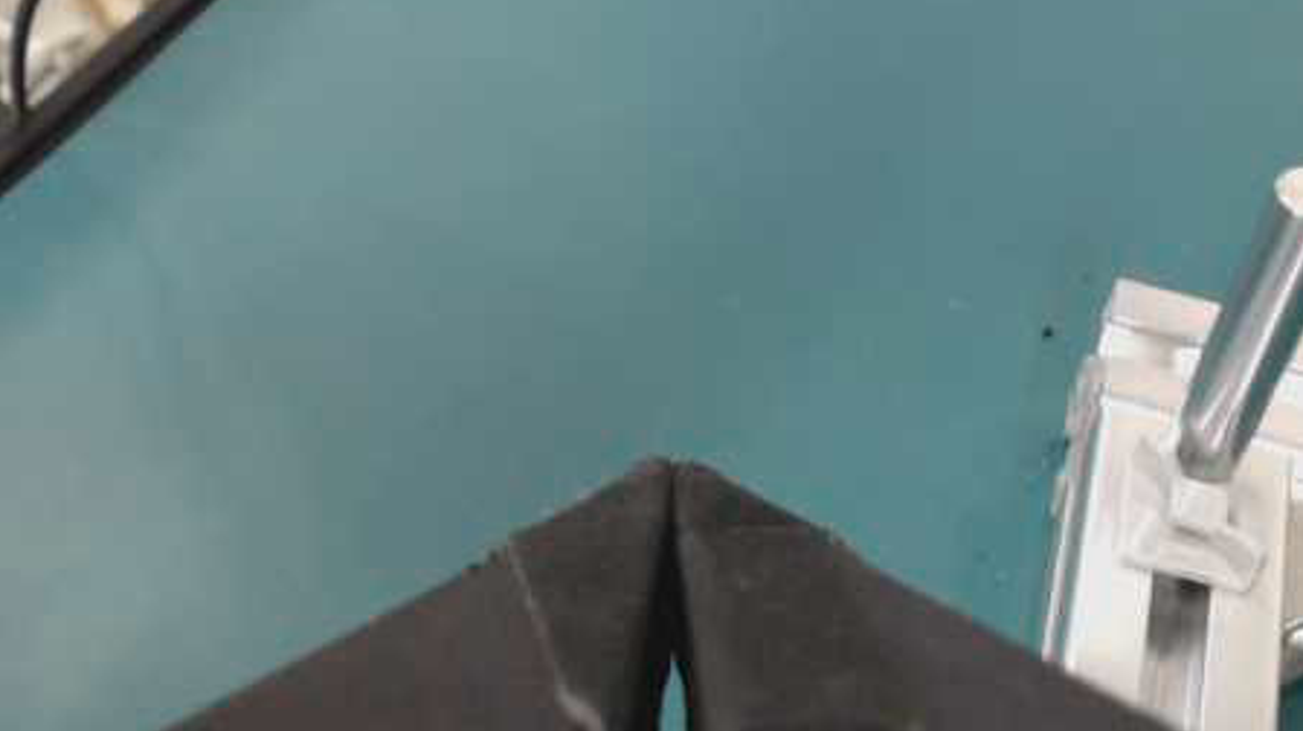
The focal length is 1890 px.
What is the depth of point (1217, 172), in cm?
37.6
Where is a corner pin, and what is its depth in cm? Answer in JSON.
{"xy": [1272, 320], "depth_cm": 25.7}
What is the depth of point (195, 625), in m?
0.274
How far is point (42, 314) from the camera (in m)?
0.311
